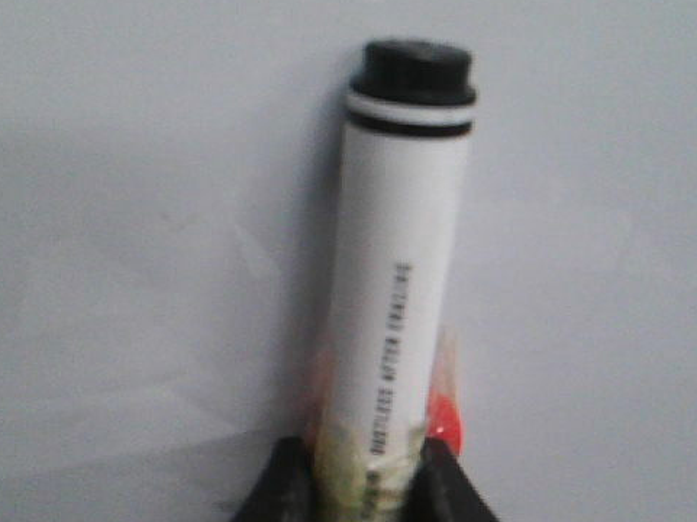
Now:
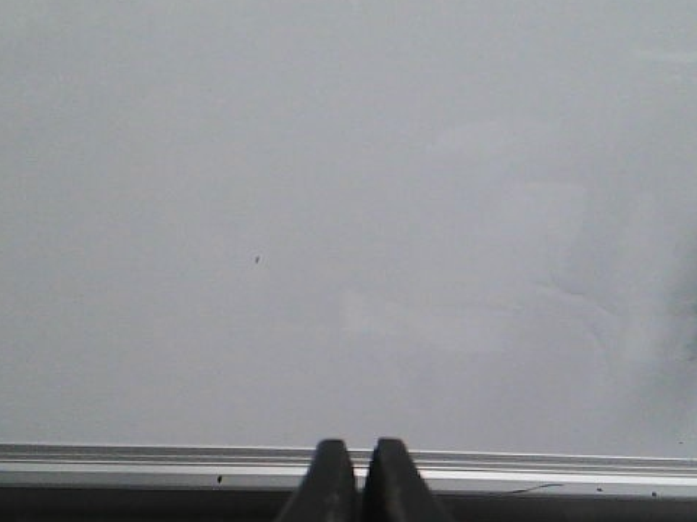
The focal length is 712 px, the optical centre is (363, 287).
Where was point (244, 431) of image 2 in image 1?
out of view
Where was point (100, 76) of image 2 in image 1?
out of view
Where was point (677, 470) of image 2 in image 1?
out of view
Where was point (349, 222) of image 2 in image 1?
out of view
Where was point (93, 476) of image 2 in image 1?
out of view
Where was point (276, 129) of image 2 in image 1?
out of view
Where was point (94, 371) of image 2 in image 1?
out of view
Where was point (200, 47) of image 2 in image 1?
out of view
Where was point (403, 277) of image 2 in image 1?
out of view
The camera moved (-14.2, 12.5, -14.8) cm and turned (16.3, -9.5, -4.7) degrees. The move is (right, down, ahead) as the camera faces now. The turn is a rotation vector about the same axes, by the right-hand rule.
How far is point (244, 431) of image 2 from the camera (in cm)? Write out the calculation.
In image 1: out of view, so can't triangulate
Estimated depth ~ 29.9 cm
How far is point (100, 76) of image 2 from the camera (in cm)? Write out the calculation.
In image 1: out of view, so can't triangulate
Estimated depth ~ 24.4 cm
